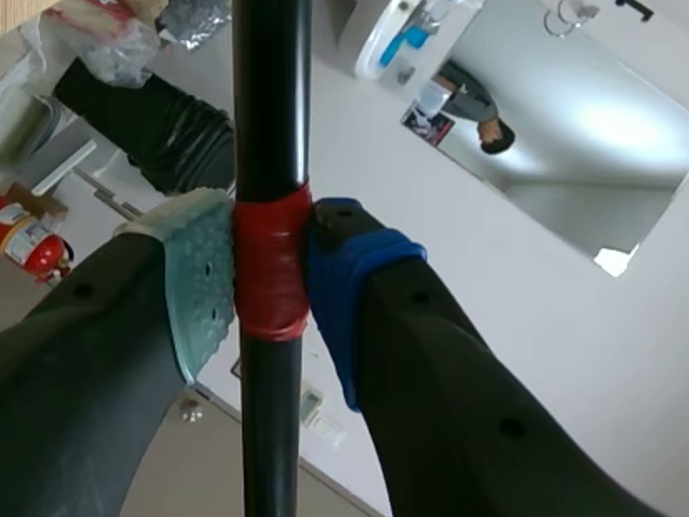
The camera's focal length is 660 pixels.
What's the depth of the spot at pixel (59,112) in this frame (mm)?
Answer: It's about 1960 mm away.
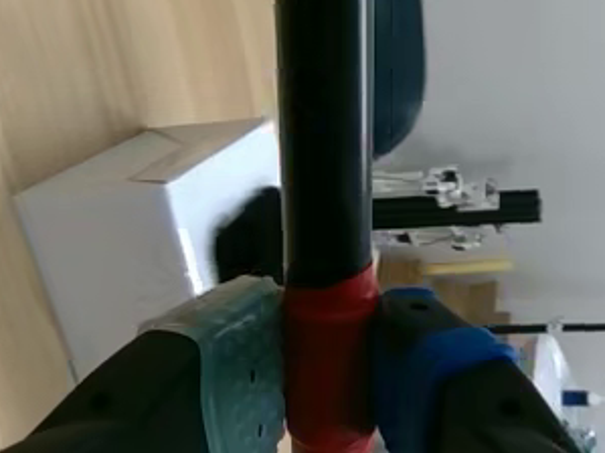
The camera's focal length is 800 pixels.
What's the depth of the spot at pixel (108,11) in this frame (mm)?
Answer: It's about 430 mm away.
